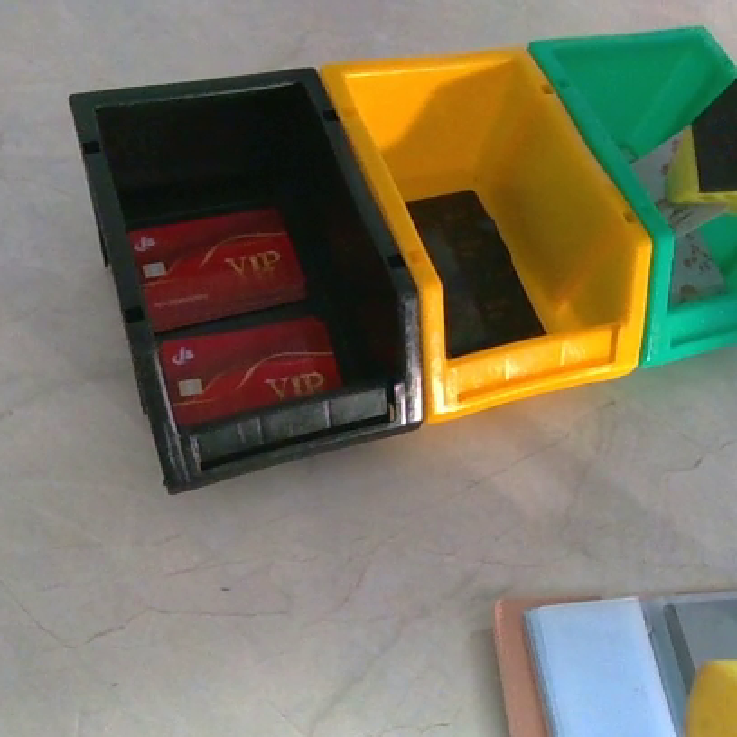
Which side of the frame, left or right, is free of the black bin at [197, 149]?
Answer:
right
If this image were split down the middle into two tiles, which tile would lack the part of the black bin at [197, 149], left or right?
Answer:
right
